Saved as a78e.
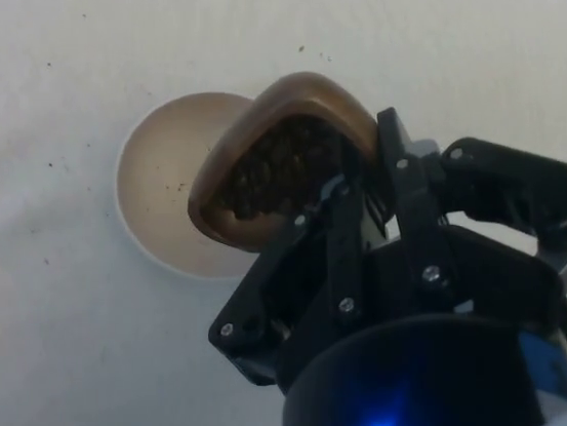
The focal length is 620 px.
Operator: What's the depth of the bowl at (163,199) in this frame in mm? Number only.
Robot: 411
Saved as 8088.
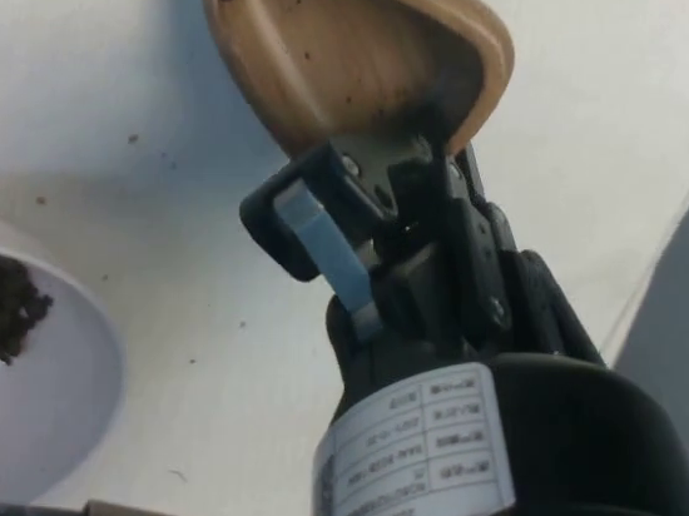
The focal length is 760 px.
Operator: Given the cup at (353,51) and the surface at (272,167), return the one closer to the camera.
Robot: cup at (353,51)
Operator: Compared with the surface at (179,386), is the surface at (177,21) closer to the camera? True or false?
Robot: true
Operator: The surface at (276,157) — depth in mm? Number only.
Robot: 295
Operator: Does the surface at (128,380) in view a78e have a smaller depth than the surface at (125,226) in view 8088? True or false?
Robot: false
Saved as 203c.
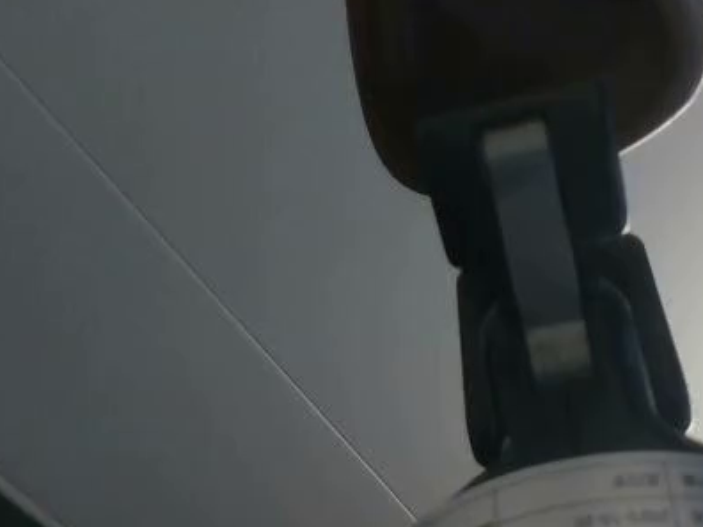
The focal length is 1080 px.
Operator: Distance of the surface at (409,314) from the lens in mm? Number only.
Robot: 1449
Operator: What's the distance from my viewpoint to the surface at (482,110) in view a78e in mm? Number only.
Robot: 416
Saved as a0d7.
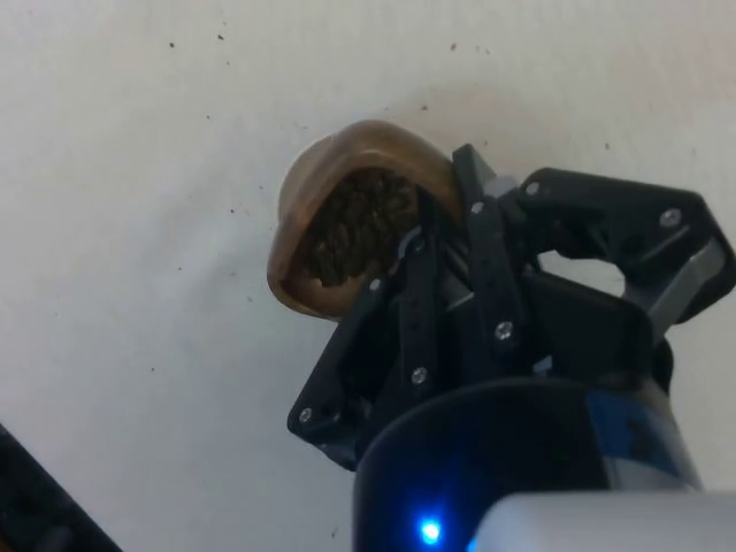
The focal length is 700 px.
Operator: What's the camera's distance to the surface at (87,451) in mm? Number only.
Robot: 628
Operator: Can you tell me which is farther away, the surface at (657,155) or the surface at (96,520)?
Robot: surface at (96,520)
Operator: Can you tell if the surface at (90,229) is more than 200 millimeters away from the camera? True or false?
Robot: true
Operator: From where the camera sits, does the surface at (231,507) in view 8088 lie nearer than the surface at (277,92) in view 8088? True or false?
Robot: false
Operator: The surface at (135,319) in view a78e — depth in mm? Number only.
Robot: 461
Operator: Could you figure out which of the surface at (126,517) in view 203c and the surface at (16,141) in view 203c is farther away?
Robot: surface at (126,517) in view 203c
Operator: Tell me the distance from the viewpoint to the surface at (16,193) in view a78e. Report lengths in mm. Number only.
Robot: 424
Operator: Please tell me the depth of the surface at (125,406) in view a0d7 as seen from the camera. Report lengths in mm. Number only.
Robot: 589
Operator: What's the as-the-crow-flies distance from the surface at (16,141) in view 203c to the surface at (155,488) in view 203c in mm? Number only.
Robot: 565
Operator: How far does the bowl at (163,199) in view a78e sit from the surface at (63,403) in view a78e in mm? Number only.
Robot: 195
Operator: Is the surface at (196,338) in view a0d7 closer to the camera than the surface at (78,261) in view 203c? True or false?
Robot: true
